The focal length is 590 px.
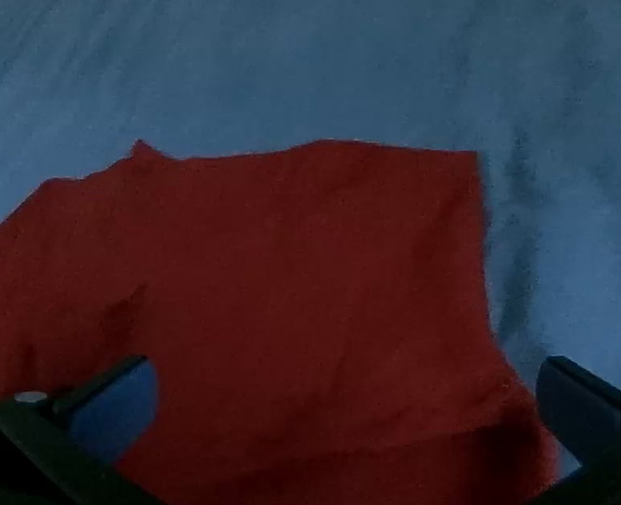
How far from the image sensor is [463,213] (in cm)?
26.8

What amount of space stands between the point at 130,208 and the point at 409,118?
0.563 ft

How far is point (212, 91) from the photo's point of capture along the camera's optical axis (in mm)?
417

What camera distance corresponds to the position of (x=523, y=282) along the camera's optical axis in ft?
0.77

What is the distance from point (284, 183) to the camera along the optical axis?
317 millimetres

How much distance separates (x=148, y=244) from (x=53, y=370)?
0.09 meters

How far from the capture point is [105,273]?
1.009 feet

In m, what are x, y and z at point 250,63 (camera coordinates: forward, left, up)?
(0.431, 0.046, 0.141)

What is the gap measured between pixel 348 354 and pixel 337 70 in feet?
0.73

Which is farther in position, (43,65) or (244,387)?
(43,65)

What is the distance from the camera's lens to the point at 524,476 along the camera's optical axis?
183mm

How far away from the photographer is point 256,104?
387 millimetres

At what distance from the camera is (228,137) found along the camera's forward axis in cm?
36.6

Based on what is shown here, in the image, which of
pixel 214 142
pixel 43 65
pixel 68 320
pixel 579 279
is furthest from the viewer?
pixel 43 65

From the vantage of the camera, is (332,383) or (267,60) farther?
(267,60)

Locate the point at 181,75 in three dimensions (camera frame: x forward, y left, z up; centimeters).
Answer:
(45.1, 10.4, 14.0)

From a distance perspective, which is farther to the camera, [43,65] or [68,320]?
[43,65]

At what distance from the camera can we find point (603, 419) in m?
0.09

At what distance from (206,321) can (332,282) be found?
5.9 cm

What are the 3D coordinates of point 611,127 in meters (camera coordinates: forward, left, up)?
(0.281, -0.158, 0.066)

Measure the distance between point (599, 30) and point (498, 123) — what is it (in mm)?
122

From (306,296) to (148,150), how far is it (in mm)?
185

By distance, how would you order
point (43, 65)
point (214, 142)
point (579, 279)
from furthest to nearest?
point (43, 65) > point (214, 142) > point (579, 279)
